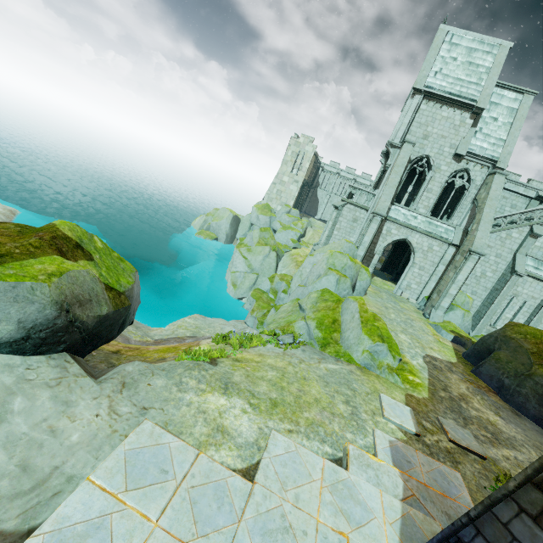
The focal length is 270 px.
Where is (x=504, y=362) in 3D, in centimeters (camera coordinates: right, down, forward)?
(1112, 435, 1296)

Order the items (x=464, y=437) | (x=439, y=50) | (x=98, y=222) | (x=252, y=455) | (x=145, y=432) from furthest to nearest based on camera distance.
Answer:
1. (x=98, y=222)
2. (x=439, y=50)
3. (x=464, y=437)
4. (x=252, y=455)
5. (x=145, y=432)

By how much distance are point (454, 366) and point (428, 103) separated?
793 inches

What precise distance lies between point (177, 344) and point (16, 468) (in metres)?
7.92

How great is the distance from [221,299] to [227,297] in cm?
70

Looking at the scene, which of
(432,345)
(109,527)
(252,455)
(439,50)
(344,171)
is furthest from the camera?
(344,171)

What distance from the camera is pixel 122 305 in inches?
253

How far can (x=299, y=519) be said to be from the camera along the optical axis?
4223 mm

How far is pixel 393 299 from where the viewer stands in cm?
2223

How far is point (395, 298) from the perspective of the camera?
23.0m

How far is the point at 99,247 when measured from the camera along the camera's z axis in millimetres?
6984

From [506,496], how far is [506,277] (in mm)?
24993

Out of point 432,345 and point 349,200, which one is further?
point 349,200

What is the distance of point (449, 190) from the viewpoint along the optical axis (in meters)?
29.0

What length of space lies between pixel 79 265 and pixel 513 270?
28507 millimetres

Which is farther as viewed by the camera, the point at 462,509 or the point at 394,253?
the point at 394,253

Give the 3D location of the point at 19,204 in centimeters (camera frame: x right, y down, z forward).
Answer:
(-5061, -1340, 5462)

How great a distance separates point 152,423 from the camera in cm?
482

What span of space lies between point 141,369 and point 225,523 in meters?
3.33

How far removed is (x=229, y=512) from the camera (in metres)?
4.05

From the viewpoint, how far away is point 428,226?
74.9 feet

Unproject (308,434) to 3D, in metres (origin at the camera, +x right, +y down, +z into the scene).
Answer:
(0.83, 3.66, 6.09)

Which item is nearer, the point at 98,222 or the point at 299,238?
the point at 299,238
